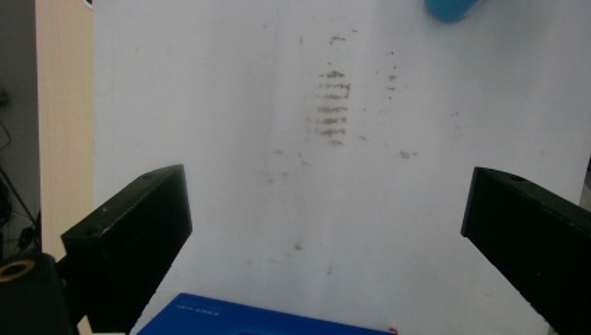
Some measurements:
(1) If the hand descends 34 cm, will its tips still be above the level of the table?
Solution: nope
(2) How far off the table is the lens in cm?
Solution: It's 31 cm up.
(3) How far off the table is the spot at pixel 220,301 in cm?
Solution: It's 0 cm up.
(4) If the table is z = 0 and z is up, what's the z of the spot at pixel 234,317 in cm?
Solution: Its height is 2 cm.
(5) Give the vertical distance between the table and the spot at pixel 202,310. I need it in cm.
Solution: It's 2 cm up.
